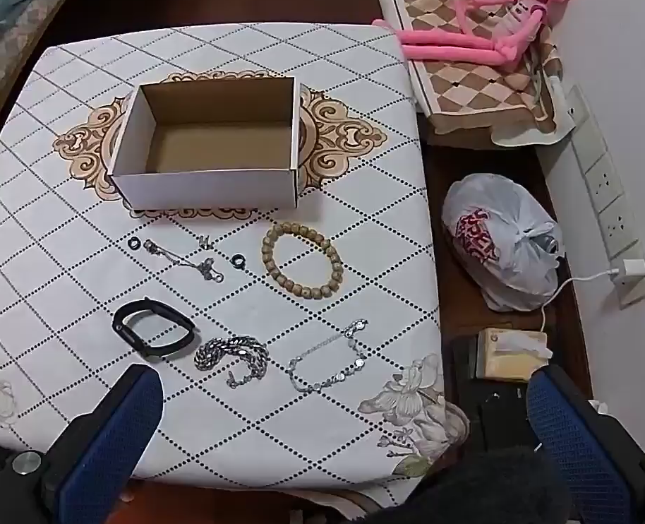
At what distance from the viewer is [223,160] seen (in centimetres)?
46.3

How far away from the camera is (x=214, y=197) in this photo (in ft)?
1.377

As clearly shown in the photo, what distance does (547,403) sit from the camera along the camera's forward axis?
0.095 m

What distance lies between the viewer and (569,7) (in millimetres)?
686

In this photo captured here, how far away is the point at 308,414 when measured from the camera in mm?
370

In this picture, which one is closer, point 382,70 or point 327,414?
point 327,414

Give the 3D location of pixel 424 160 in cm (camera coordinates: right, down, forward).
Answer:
(24.3, -24.1, 100.1)

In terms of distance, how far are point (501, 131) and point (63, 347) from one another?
83.5cm

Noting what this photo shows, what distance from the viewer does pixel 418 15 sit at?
89.3 centimetres

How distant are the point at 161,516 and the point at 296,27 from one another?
87.7cm

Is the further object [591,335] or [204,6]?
[204,6]

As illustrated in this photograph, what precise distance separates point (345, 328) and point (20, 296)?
1.170 ft

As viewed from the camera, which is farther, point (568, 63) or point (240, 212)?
point (568, 63)

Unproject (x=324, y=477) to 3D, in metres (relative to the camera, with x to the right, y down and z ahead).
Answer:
(0.000, 0.188, 0.349)

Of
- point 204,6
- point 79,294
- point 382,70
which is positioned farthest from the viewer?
point 204,6

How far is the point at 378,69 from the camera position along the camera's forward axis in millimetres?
526

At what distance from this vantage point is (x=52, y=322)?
390 mm

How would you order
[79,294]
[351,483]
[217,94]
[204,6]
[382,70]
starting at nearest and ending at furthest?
[351,483], [79,294], [217,94], [382,70], [204,6]

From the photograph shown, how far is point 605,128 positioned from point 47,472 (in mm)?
870

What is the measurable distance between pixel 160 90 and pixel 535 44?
31.42 inches

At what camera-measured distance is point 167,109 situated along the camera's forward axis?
458 mm

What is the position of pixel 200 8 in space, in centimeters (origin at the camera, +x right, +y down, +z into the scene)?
(-41.9, -83.5, 123.5)

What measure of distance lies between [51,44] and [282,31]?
3.852 feet
